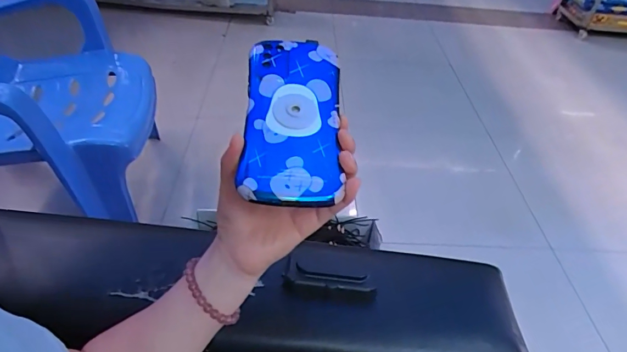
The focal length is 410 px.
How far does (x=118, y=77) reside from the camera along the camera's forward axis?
1196 millimetres

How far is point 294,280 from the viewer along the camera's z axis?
47.0 centimetres

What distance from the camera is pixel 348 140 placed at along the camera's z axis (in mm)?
329

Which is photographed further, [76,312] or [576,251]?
[576,251]

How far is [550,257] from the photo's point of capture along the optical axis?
4.148ft

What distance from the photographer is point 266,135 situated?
0.325 metres

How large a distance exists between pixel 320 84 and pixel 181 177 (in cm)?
118.7

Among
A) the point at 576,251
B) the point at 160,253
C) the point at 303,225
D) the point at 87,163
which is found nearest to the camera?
the point at 303,225

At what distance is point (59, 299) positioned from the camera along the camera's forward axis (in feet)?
1.482

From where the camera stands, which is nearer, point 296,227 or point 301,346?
point 296,227

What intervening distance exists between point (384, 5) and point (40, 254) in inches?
96.91

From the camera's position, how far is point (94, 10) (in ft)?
3.840

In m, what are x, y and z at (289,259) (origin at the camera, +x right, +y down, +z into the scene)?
(-0.029, 0.100, 0.489)

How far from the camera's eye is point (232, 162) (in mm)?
319

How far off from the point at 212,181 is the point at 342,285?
41.69 inches

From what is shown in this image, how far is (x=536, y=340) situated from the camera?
1.104 metres

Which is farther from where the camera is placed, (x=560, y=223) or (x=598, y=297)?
(x=560, y=223)

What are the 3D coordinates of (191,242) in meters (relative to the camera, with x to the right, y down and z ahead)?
(-0.153, 0.084, 0.512)

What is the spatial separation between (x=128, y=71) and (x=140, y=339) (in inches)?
39.47

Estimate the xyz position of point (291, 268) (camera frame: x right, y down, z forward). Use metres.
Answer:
(-0.026, 0.109, 0.477)

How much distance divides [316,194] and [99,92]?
3.368 feet

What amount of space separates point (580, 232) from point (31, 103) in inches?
61.17

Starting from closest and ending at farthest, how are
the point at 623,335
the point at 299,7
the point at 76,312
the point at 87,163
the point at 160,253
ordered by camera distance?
the point at 76,312, the point at 160,253, the point at 87,163, the point at 623,335, the point at 299,7
